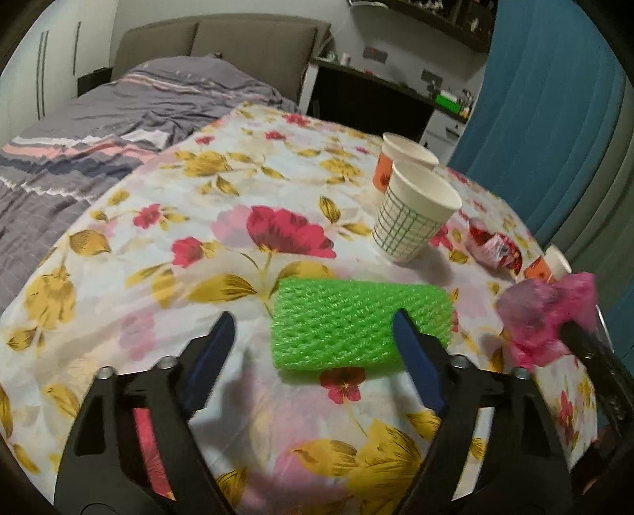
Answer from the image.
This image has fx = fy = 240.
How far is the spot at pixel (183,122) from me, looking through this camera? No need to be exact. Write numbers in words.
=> five hundred eighty-nine millimetres
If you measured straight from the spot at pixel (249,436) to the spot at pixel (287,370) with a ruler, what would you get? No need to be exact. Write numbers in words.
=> forty-five millimetres
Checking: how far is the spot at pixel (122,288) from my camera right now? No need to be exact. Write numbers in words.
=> one hundred twenty-six millimetres
